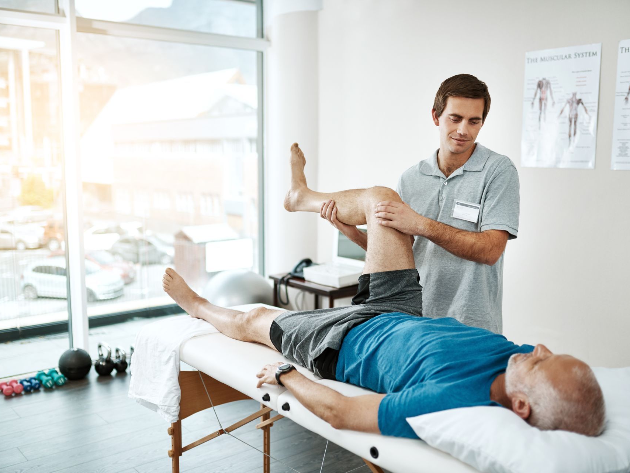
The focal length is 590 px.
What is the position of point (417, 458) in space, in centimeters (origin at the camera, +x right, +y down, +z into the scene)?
(22, 47, 126)

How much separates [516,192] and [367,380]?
767 millimetres

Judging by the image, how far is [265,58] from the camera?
13.5ft

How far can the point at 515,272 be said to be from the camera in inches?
108

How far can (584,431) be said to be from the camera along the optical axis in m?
1.24

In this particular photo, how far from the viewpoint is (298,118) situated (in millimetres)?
3871

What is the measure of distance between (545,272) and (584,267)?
180 millimetres

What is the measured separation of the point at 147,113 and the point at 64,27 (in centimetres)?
72

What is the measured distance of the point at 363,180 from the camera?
11.8 feet

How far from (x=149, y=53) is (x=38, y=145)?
2.96 feet

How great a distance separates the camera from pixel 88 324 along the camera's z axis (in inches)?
141

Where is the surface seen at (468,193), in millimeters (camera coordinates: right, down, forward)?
(498, -139, 1923)

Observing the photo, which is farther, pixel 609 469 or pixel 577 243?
pixel 577 243

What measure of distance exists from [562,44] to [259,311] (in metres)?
1.68

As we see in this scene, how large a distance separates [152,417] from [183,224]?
1498mm

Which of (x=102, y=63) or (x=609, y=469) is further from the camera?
(x=102, y=63)

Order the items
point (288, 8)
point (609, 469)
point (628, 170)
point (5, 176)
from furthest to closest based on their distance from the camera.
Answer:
point (288, 8), point (5, 176), point (628, 170), point (609, 469)

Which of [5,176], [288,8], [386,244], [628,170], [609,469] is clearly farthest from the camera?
[288,8]

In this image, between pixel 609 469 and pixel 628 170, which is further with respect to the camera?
pixel 628 170

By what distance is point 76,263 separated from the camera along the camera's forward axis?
11.1 feet

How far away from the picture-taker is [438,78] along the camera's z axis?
10.0 ft

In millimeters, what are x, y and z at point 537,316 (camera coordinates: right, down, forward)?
(1004, 360, 2679)

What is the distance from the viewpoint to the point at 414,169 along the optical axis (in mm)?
2108
